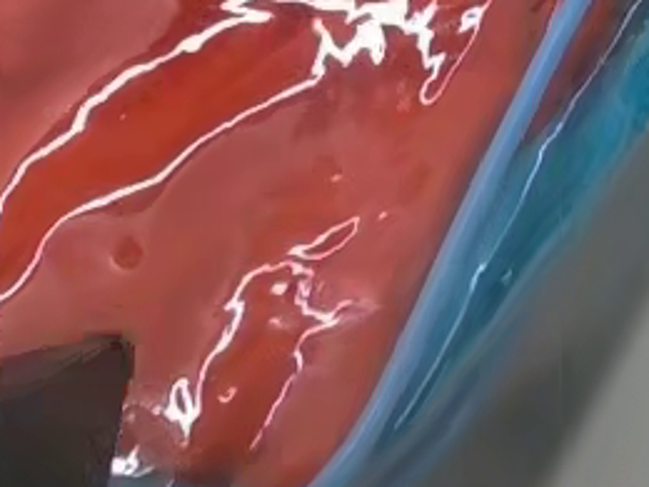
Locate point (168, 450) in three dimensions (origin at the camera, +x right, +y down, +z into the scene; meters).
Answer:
(-0.020, 0.027, 0.130)

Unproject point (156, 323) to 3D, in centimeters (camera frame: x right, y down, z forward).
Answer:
(-2.2, 1.1, 13.3)

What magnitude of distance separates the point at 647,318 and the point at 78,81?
0.102 meters

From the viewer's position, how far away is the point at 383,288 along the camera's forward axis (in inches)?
5.06

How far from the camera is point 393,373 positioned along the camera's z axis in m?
0.126

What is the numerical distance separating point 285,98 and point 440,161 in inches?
0.98

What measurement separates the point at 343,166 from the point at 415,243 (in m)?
0.015

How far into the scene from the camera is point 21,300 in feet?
0.464

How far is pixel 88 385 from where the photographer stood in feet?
0.295

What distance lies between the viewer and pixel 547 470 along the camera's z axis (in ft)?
0.542

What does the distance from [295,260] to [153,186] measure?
0.027m

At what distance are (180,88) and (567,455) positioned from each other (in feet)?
0.288

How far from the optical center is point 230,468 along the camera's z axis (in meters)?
0.129

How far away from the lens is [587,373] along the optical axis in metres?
0.168

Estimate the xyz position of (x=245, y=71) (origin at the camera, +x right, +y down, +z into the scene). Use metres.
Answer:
(-0.011, -0.025, 0.147)

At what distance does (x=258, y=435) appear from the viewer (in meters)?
0.128

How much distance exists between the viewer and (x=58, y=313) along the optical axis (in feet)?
0.455
